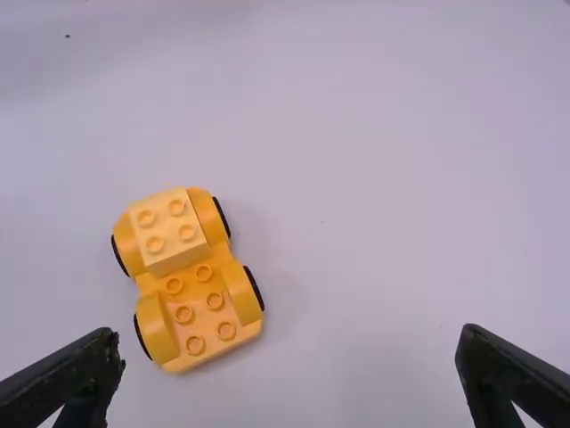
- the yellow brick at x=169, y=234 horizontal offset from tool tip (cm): left: 5.9
